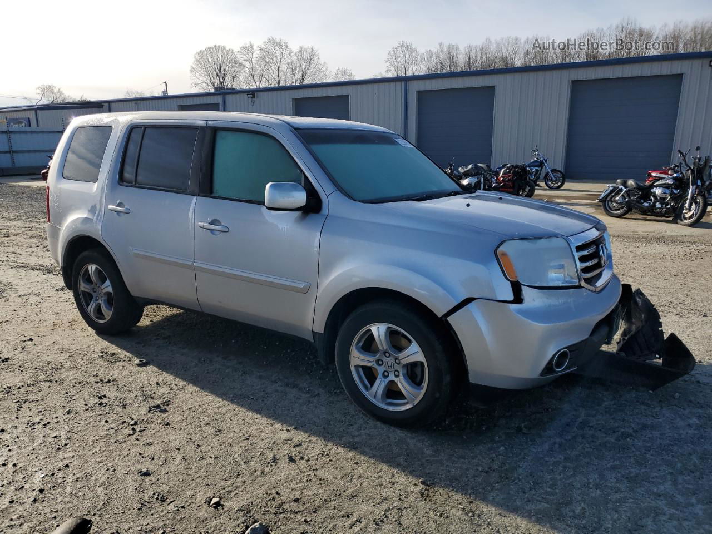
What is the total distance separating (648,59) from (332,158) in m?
19.7

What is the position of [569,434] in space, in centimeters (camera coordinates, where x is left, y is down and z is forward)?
(-126, 99, 333)

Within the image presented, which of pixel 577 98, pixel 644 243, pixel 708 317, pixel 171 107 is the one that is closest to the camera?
pixel 708 317

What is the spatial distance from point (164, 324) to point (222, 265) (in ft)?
5.75

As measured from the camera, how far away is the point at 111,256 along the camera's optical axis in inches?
183

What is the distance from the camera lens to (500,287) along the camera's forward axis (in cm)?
289

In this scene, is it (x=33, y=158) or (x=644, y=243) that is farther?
(x=33, y=158)

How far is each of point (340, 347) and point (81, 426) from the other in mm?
1636

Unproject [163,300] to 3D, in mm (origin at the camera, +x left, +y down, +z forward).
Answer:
(1526, 266, 4449)

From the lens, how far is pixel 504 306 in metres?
2.88

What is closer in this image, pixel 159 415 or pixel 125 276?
pixel 159 415

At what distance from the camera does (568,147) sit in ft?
71.0

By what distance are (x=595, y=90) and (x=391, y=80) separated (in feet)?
27.1

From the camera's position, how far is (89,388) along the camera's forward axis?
3922 millimetres

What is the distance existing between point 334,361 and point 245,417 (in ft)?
2.51

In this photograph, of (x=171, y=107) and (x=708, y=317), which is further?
(x=171, y=107)

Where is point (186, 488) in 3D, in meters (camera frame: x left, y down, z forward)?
(0.85, 1.10, 2.80)

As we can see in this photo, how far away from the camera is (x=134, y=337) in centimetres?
493

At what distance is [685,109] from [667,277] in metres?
15.5

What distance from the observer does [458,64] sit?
2501 inches

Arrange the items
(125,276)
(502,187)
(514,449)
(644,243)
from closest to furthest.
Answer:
(514,449) < (125,276) < (644,243) < (502,187)

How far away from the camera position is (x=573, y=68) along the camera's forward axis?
20.8 metres

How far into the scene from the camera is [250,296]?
12.6 feet
